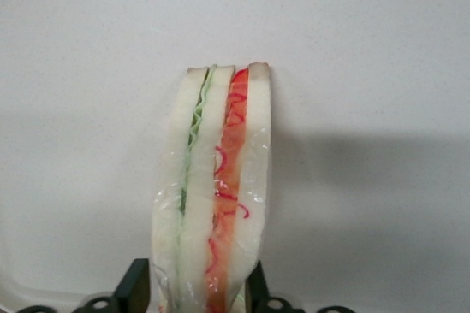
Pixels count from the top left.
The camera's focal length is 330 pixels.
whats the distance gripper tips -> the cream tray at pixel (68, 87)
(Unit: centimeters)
The Euclidean distance from the gripper fingertips to the cream tray at pixel (68, 87) is 13.9 cm.
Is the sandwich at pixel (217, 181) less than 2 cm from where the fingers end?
No
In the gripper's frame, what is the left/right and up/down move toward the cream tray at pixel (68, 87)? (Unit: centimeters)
Aligning the claw with the cream tray at pixel (68, 87) in the gripper's own frame takes 8.4 cm left and 9.4 cm up.
